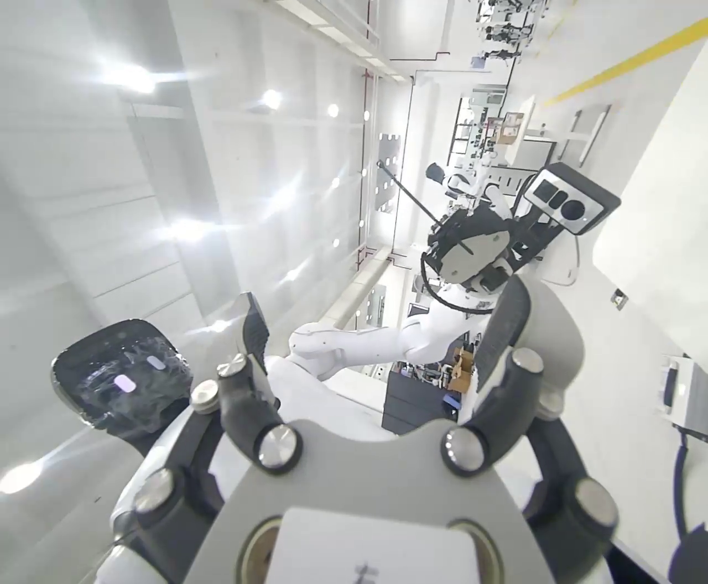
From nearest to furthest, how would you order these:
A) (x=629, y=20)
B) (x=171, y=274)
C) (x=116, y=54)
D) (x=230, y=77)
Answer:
(x=629, y=20)
(x=116, y=54)
(x=230, y=77)
(x=171, y=274)

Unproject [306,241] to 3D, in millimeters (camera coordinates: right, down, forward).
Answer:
(-1851, -833, 6610)

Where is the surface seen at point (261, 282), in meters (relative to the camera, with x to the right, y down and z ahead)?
(-2.620, 0.226, 5.652)

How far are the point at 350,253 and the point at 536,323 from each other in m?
8.44

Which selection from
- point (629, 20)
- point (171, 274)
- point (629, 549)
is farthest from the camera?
point (171, 274)

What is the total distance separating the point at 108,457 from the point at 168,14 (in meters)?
6.42

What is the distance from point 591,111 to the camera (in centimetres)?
240.7

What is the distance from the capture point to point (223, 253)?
200.66 inches

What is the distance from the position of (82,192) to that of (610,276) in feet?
21.06

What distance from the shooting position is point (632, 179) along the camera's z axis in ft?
1.63

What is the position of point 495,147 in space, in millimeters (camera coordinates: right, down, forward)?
(1410, -1464, 2875)

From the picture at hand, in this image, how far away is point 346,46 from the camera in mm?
6358

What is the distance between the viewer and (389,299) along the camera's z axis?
7.91 meters

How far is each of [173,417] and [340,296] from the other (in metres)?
7.51

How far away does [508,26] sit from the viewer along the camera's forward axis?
5.51 metres

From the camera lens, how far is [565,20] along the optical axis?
12.767 feet

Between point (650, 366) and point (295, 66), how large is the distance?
743.6 cm

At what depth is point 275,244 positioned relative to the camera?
5806 millimetres

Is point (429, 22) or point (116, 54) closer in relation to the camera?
point (116, 54)

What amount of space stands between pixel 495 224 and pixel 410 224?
27.181 feet

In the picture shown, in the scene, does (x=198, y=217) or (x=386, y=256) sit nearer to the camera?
(x=198, y=217)

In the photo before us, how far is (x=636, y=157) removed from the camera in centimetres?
159.8

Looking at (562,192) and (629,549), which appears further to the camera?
(629,549)
